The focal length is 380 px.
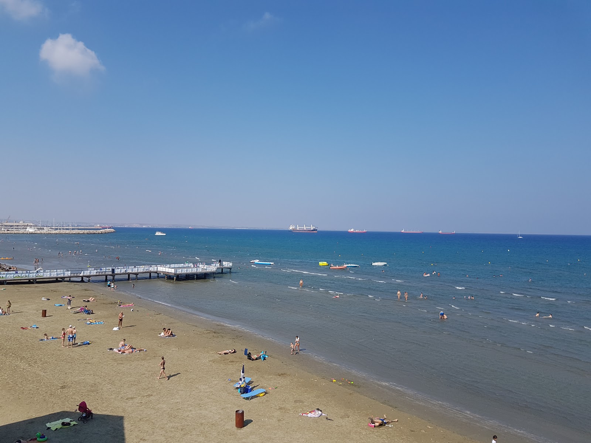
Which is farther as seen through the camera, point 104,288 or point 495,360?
point 104,288

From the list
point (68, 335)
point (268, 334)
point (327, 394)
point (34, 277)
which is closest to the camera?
point (327, 394)

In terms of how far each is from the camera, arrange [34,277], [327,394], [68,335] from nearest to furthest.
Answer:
[327,394], [68,335], [34,277]

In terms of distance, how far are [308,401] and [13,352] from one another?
1982 cm

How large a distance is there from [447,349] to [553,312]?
78.3 feet

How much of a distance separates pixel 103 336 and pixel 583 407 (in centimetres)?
3289

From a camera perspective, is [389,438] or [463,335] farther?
[463,335]

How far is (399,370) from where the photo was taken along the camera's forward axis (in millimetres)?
26469

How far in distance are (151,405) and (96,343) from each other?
12.2 metres

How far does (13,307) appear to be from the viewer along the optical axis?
3844cm

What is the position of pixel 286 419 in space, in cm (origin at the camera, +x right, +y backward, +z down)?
(-41, -1809, 941)

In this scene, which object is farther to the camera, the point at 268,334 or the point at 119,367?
the point at 268,334

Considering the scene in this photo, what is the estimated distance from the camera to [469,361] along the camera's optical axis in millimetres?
28891

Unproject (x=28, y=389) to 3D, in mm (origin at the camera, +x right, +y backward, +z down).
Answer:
(-13743, -19625, 8664)

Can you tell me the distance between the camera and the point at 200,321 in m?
38.5

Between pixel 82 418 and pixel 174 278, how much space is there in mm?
52351

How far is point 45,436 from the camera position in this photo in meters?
15.1

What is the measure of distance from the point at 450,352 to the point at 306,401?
16082 mm

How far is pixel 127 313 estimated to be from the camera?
3928cm

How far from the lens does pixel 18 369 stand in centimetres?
2222

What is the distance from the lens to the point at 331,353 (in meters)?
29.7

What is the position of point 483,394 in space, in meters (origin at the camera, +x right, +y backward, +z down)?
(11.50, -23.33, 10.57)

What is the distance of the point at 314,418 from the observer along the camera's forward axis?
18375 mm
